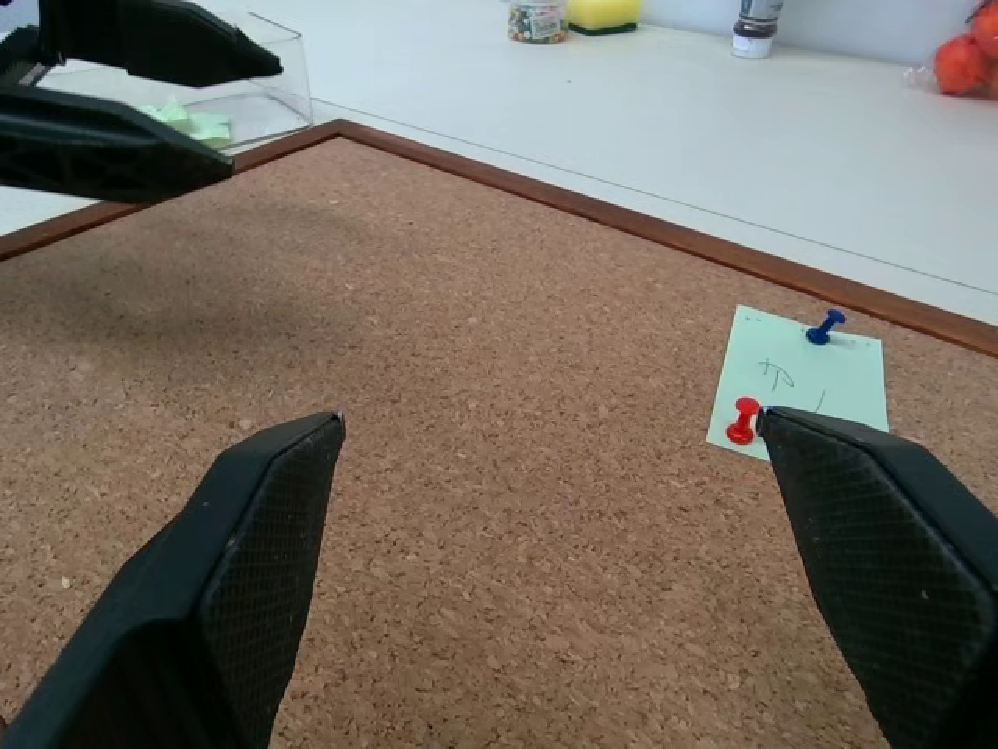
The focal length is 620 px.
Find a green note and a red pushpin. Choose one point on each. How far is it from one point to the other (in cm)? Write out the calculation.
Green note: pixel (774, 367), depth ≈ 20.5 cm
Red pushpin: pixel (739, 433), depth ≈ 18.0 cm
Difference across the image ≈ 2.9 cm
Depth difference = 20.5 - 18.0 = 2.5 cm
Straight-line distance = √(difference across the image² + depth difference²) = √(2.9² + 2.5²) = 3.8 cm
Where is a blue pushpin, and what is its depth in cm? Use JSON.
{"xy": [816, 334], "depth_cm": 21.5}
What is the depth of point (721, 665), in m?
0.129
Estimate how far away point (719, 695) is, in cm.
12.5
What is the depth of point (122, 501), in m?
0.158
